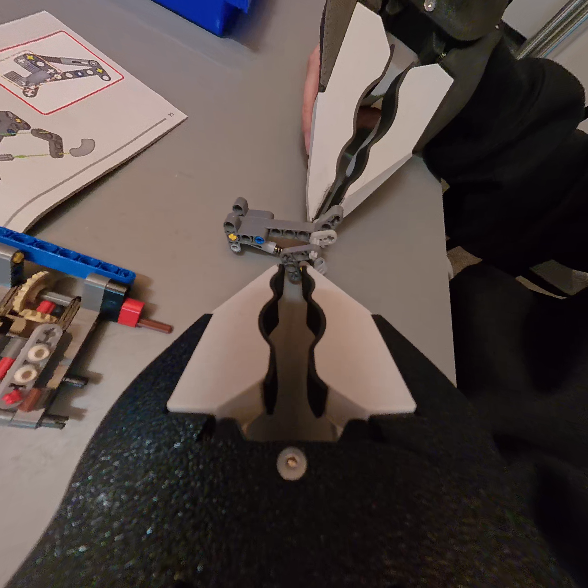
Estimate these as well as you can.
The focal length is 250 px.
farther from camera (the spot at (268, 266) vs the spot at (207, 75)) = The spot at (207, 75).
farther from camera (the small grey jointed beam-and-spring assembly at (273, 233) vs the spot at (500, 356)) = The spot at (500, 356).
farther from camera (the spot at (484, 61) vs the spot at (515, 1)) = The spot at (515, 1).
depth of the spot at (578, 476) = 0.141 m.
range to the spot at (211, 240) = 0.157 m.
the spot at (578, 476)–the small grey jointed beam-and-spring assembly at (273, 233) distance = 0.224 m.
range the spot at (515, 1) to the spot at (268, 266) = 4.207 m.
